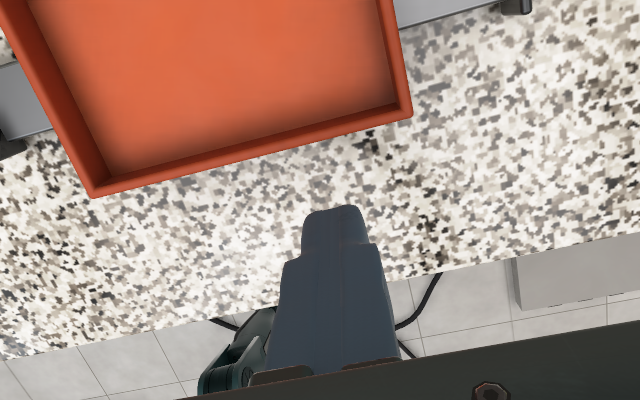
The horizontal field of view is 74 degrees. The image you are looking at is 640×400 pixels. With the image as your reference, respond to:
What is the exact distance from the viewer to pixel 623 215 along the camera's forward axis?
237mm

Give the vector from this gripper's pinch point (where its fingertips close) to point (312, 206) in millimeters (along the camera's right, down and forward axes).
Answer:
(-11, -8, 90)

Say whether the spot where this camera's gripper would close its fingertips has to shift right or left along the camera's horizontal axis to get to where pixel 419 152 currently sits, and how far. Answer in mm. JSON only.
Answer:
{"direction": "right", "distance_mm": 47}

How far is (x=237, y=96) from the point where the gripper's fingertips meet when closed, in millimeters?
81

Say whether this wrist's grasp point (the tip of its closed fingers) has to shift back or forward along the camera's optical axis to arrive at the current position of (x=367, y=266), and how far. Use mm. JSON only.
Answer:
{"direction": "back", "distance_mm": 43}

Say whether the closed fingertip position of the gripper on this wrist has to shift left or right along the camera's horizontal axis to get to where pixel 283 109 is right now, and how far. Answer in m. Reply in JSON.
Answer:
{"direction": "left", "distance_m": 0.023}

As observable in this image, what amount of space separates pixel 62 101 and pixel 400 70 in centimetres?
14.5

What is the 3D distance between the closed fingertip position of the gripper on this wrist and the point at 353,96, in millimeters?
68

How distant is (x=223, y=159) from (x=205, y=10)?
0.062 metres

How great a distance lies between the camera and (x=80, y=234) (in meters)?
0.256

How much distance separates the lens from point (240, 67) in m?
0.184

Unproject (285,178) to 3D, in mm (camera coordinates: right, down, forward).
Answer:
(-19, -12, 236)

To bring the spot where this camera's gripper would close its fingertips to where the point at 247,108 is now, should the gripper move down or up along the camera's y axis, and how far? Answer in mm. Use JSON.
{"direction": "up", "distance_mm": 53}

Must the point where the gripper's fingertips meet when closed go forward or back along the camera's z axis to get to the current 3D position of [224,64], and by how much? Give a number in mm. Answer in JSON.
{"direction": "forward", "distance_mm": 32}

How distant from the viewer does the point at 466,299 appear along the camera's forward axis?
137.1 centimetres

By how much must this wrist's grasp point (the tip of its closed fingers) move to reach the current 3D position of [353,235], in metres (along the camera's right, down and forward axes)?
(0.004, -0.001, -0.026)

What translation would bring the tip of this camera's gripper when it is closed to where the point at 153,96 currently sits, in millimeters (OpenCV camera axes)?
(-82, -58, 39)

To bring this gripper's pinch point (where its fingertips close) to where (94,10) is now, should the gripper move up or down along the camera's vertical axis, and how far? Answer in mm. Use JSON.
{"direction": "up", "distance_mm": 91}

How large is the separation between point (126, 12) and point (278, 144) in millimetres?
85

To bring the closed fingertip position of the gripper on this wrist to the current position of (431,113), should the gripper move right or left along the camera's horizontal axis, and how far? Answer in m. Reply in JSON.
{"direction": "right", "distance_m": 0.052}
